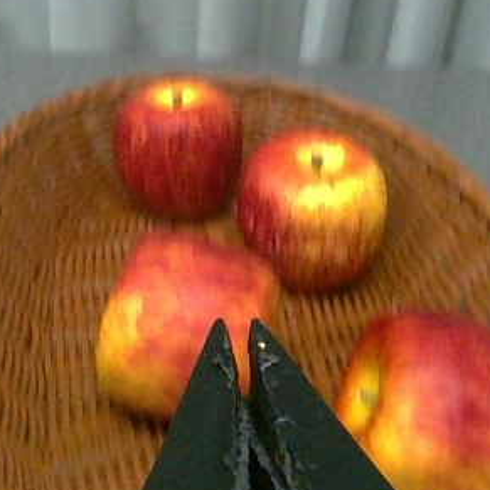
How wide do my fingers need to spread to hold one of the apples? Reply in plain English. -> 6.6 cm wide.
